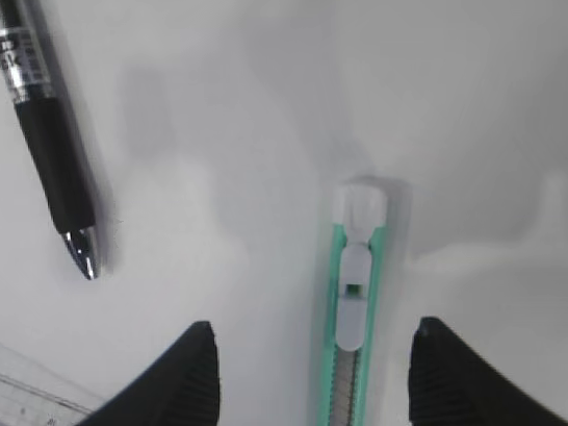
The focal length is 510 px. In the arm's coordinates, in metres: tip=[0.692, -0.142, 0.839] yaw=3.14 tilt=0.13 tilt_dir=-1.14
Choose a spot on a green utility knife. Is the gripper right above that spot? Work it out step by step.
Green utility knife: pixel (360, 207)
Spot straight below the gripper: (314, 265)
Gap right in the image ≈ 0.013 m
Gap up in the image ≈ 0.022 m
Image right, in the arm's axes = (cos(yaw), sin(yaw)) = (cos(3.14), sin(3.14)) = (-1.000, 0.002)
Image up, in the arm's axes = (-sin(yaw), cos(yaw)) = (-0.002, -1.000)
Move = gap right · image right + gap up · image up = 0.013 · (-1.000, 0.002) + 0.022 · (-0.002, -1.000) = (-0.013, -0.022) m
New position = tip + move = (0.692, -0.142) + (-0.013, -0.022) = (0.679, -0.164) m
Length of the move = √((-0.013)² + (-0.022)²) = 0.026 m
Lined up (within 0.02 m)? 0.026 ≥ 0.02, so no
